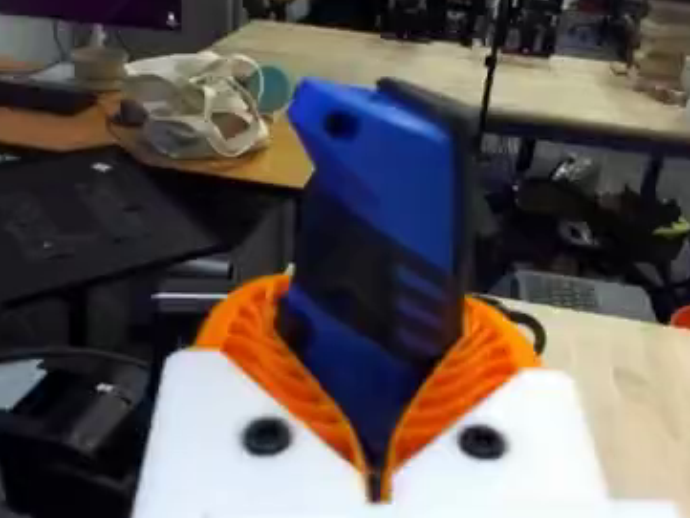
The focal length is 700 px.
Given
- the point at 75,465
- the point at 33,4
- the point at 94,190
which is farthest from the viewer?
the point at 33,4

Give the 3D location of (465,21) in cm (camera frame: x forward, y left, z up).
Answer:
(332.7, -57.9, 114.2)

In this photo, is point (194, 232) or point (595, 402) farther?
point (194, 232)

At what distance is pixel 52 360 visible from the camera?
15.18 inches

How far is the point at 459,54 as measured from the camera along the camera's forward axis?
8.328 ft

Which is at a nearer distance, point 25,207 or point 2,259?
point 2,259

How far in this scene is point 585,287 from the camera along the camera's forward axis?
1.202 m

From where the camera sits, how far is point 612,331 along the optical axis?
0.872 m

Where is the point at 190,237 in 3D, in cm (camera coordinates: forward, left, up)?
(87.3, 19.2, 2.6)

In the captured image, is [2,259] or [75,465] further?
[2,259]

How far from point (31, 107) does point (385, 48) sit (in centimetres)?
134.3

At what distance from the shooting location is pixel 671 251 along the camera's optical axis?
2.342 m

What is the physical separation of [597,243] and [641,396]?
1786 millimetres

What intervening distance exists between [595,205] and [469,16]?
4.705ft

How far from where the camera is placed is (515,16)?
2570mm

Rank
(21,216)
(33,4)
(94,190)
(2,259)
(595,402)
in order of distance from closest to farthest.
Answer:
(595,402)
(2,259)
(21,216)
(94,190)
(33,4)

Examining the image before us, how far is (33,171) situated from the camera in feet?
3.364

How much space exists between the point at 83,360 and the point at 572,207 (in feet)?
7.710

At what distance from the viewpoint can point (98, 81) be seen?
167.2 centimetres

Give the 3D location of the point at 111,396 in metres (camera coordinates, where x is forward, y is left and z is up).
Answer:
(0.365, 0.120, -0.071)

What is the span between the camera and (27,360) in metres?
0.384

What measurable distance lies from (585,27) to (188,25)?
3.246 metres

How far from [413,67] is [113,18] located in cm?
100.9
